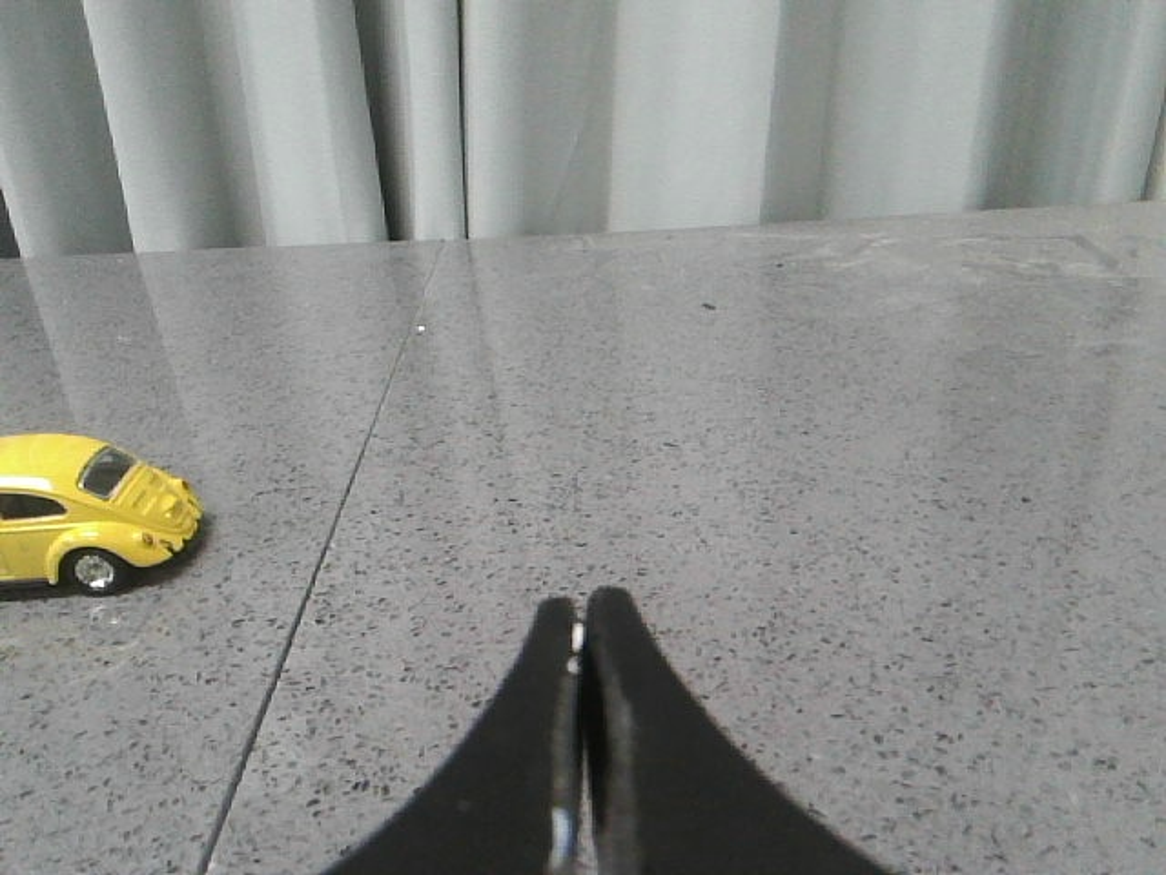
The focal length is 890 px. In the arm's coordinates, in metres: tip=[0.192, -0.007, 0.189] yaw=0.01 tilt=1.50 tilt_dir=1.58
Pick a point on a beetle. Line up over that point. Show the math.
Beetle: at (90, 513)
Where the gripper would land: below the picture
Error right in the picture ≈ -0.156 m
Error up in the picture ≈ 0.143 m
Picture right, in the arm's axes = (cos(yaw), sin(yaw)) = (cos(0.01), sin(0.01)) = (1.000, 0.010)
Picture up, in the arm's axes = (-sin(yaw), cos(yaw)) = (-0.010, 1.000)
Move = error right × picture right + error up × picture up = -0.156 × (1.000, 0.010) + 0.143 × (-0.010, 1.000) = (-0.157, 0.141) m
Target = tip + move = (0.192, -0.007) + (-0.157, 0.141) = (0.035, 0.134) m
Length of the move = √((-0.157)² + 0.141²) = 0.211 m
Lined up to begin with (within 0.02 m)? 0.211 ≥ 0.02, so no
